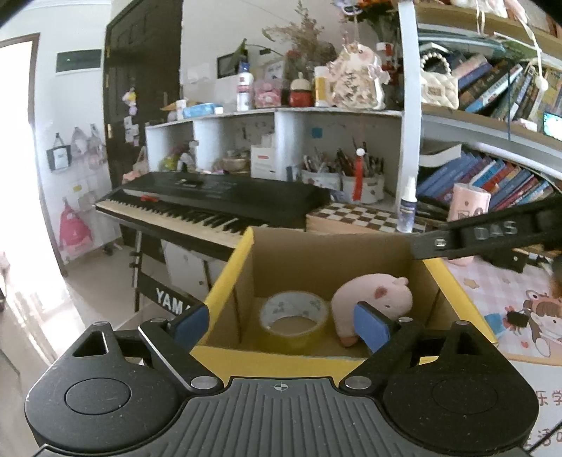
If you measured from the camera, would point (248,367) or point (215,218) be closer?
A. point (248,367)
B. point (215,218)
A
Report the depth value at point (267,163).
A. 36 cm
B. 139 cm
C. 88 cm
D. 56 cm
C
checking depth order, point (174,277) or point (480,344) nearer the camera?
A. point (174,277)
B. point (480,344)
B
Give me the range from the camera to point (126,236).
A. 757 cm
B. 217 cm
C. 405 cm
B
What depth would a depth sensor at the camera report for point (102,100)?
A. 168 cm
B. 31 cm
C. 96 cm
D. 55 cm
A
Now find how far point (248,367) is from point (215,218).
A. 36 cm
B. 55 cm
B
